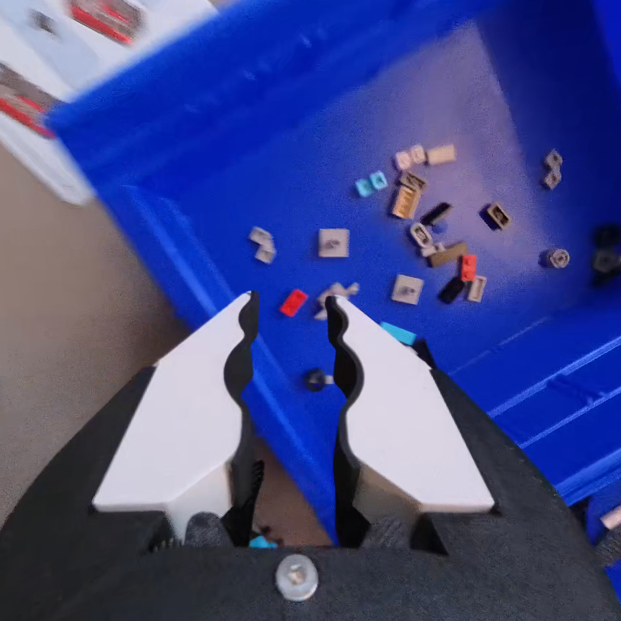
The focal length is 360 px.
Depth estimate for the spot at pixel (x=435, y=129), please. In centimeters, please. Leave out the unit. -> 21.7
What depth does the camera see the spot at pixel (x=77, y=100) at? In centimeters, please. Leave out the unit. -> 10.4
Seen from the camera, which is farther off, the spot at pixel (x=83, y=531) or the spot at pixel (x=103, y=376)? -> spot at pixel (x=103, y=376)
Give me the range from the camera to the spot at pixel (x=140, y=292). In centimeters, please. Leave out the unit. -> 21.3
